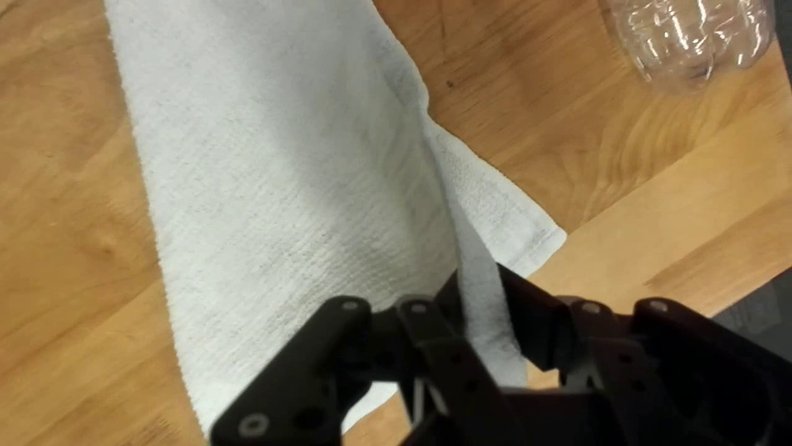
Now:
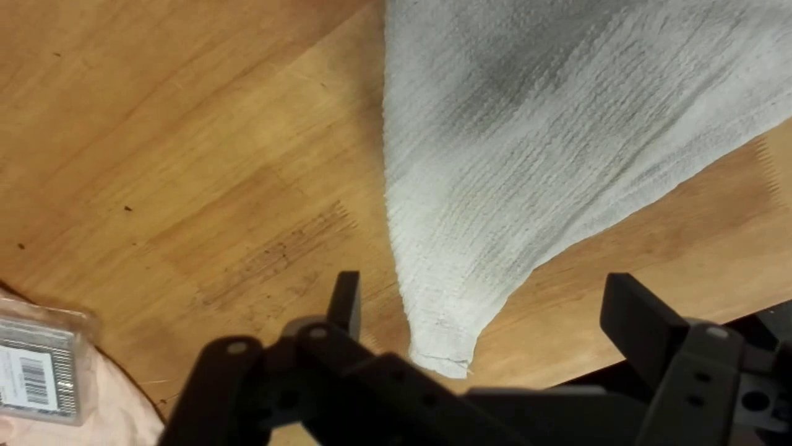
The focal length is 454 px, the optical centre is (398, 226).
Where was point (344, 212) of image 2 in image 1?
[165, 423]
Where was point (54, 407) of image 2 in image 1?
out of view
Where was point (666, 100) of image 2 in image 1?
hidden
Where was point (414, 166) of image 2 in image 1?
[218, 383]
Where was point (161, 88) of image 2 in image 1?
out of view
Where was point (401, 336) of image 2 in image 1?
out of view
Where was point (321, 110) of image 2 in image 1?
[132, 353]
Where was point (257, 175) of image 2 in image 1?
[82, 407]
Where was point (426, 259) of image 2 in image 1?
out of view
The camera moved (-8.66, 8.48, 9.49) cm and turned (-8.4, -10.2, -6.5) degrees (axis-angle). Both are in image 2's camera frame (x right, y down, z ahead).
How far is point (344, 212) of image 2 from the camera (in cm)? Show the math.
Same point in image 1: (165, 423)
Lens distortion: small
Corrected for the turn = (165, 423) rotated by (8.4, 10.2, 6.5) degrees = (253, 318)
Shift in y = 318 - 212 = 106 px
Pixels from centre = 318 - 226 = 92 px
Depth = (focal length × move down - pixels from centre × move ahead) / shift = (454 × 8.48 - 92 × 9.49) / 106 = (3849.92 - 873.08) / 106 = 2976.84 / 106 = 28.1 cm
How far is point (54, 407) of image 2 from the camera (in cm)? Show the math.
Same point in image 1: out of view, so can't triangulate
Depth ≈ 36.7 cm
